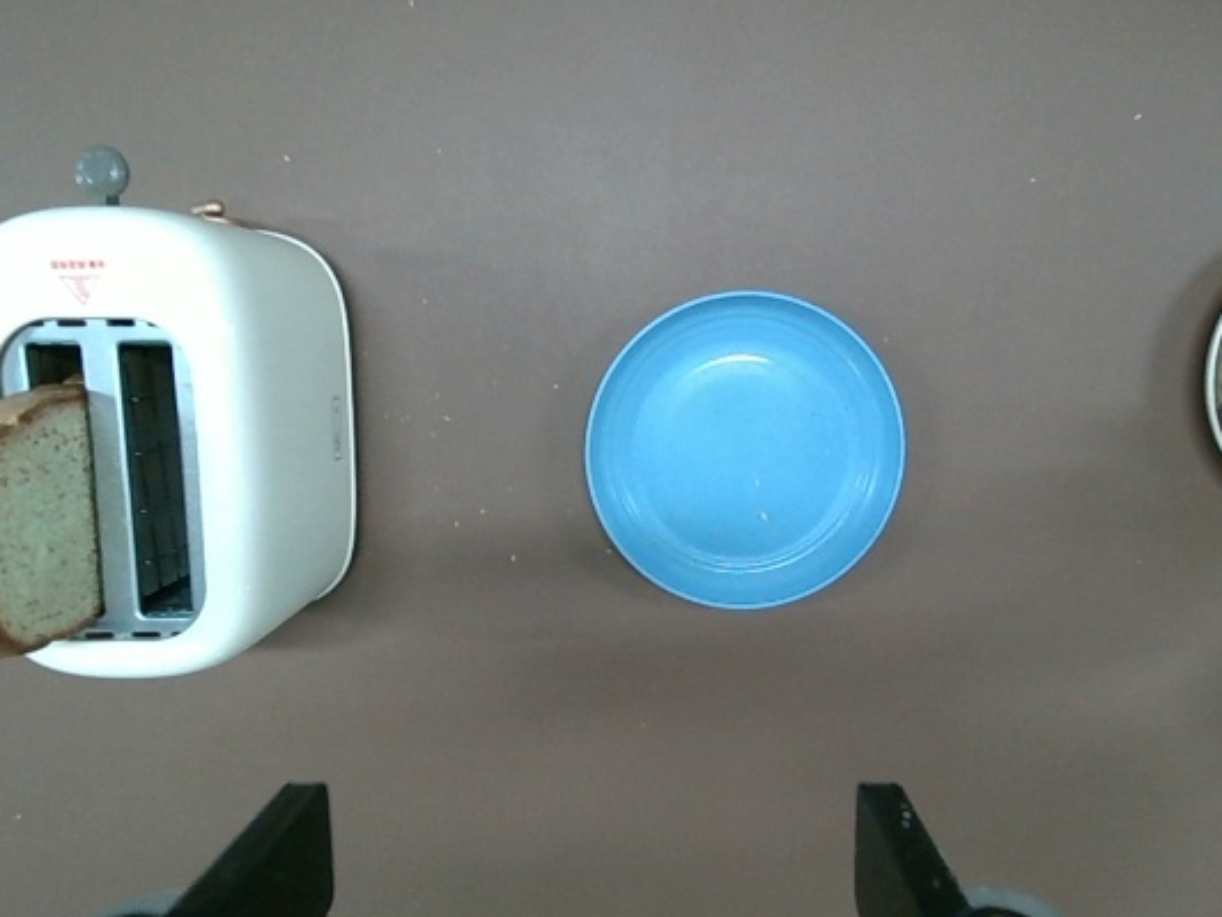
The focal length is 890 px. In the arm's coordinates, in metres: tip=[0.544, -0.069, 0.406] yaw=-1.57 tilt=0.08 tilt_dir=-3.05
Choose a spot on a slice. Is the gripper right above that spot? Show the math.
Slice: pixel (5, 488)
Spot straight below the gripper: (632, 456)
Gap right in the image ≈ -0.247 m
Gap up in the image ≈ 0.026 m (as if seen from straight overhead; perspective puts the point's pixel below the landing spot)
Image right, in the arm's axes = (cos(yaw), sin(yaw)) = (cos(-1.57), sin(-1.57)) = (0.001, -1.000)
Image up, in the arm's axes = (-sin(yaw), cos(yaw)) = (1.000, 0.001)
Move = gap right · image right + gap up · image up = -0.247 · (0.001, -1.000) + 0.026 · (1.000, 0.001) = (0.026, 0.247) m
Goal = tip + move = (0.544, -0.069) + (0.026, 0.247) = (0.570, 0.178) m
Distance to move = √(0.026² + 0.247²) = 0.248 m
Lined up (within 0.02 m)? 0.248 ≥ 0.02, so no
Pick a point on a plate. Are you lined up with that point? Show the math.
Plate: pixel (745, 442)
Spot straight below the gripper: (632, 456)
Gap right in the image ≈ 0.072 m
Gap up in the image ≈ 0.007 m
Image right, in the arm's axes = (cos(yaw), sin(yaw)) = (cos(-1.57), sin(-1.57)) = (0.001, -1.000)
Image up, in the arm's axes = (-sin(yaw), cos(yaw)) = (1.000, 0.001)
Move = gap right · image right + gap up · image up = 0.072 · (0.001, -1.000) + 0.007 · (1.000, 0.001) = (0.007, -0.072) m
Goal = tip + move = (0.544, -0.069) + (0.007, -0.072) = (0.551, -0.141) m
Distance to move = √(0.007² + (-0.072)²) = 0.072 m
Lined up (within 0.02 m)? 0.072 ≥ 0.02, so no
